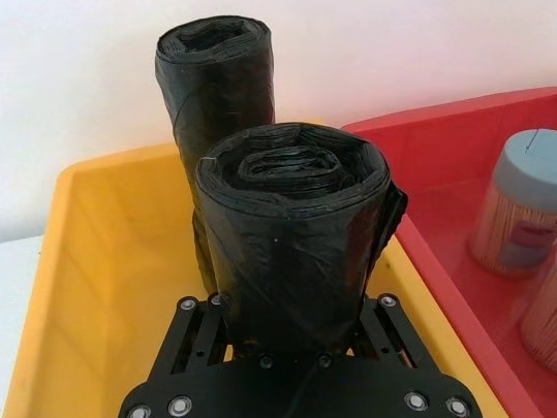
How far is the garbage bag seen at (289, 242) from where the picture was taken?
Looks like 4 inches.

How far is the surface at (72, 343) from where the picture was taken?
Looks like 8 inches.

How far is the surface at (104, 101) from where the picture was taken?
Looks like 11 inches.

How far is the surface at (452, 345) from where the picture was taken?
Looks like 6 inches.

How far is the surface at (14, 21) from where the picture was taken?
Looks like 10 inches.

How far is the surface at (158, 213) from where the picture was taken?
Looks like 12 inches.

